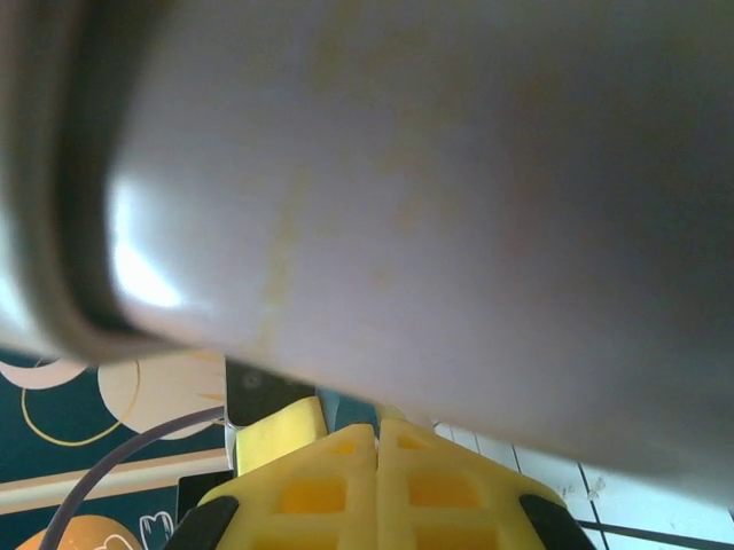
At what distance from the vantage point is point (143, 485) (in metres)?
0.673

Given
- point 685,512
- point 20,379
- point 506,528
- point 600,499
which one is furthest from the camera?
point 20,379

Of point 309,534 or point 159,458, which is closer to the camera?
point 309,534

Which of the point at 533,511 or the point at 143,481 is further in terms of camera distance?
the point at 143,481

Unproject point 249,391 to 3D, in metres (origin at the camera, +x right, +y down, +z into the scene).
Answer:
(-0.052, 0.049, 0.200)

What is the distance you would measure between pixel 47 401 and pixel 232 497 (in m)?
0.830

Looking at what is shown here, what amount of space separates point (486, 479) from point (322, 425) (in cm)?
5.6

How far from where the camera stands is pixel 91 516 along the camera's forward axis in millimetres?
647

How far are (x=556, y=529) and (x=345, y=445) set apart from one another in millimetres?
37

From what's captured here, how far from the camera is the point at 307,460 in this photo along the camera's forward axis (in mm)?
74

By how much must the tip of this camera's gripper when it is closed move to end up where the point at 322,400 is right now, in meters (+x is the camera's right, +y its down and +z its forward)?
(-0.014, -0.002, 0.028)

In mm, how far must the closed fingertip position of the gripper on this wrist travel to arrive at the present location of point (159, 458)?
719

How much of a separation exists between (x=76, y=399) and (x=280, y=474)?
80.7cm

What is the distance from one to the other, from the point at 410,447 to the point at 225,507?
1.26 inches

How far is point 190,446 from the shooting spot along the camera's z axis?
701 millimetres

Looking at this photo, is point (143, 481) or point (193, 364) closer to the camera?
point (143, 481)

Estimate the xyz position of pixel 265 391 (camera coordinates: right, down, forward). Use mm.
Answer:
(-45, 50, 202)

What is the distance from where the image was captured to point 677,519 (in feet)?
0.588

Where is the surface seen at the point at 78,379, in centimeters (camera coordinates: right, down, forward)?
(-47.1, 16.4, 73.3)

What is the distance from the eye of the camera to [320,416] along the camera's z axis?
0.117m

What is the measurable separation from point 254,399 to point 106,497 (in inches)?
24.80

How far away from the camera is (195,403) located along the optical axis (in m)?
0.727

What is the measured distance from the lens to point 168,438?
0.703 m

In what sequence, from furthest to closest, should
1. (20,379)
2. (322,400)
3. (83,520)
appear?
(20,379) → (83,520) → (322,400)

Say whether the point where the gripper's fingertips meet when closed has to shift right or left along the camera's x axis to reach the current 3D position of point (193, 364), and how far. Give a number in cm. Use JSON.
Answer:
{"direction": "left", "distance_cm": 29.2}

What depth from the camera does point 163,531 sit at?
647mm

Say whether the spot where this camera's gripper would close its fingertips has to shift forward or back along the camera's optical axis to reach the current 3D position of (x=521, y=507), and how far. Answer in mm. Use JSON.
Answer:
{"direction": "back", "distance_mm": 34}
